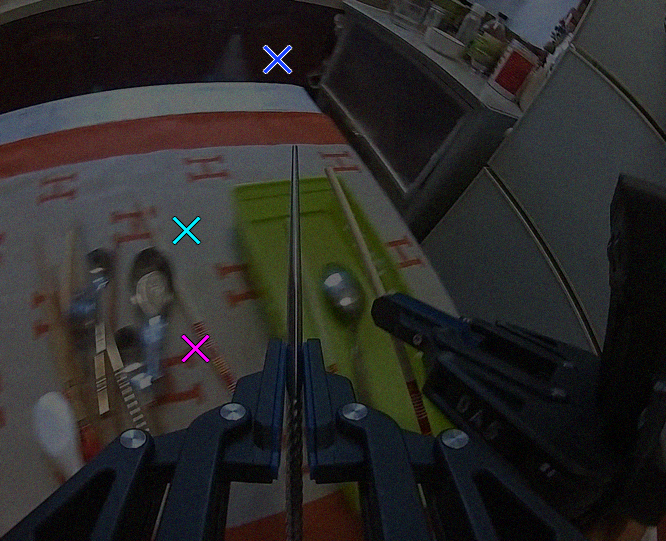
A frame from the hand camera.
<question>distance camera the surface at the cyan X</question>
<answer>Estimated at 285 millimetres.</answer>
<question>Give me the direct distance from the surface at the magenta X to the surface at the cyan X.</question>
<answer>I get 116 millimetres.</answer>
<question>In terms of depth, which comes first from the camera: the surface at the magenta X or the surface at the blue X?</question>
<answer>The surface at the magenta X is closer to the camera.</answer>
